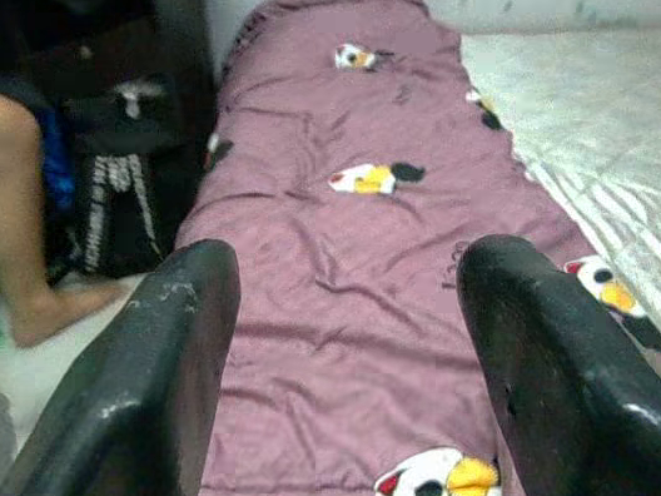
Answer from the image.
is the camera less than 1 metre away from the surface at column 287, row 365 Yes
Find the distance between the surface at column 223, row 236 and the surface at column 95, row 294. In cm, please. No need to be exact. 54
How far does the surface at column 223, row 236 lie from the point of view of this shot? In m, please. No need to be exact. 0.64
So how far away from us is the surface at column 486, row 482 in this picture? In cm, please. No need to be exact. 38
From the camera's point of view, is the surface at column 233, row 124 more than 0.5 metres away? Yes
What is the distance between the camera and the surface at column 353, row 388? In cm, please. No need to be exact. 44
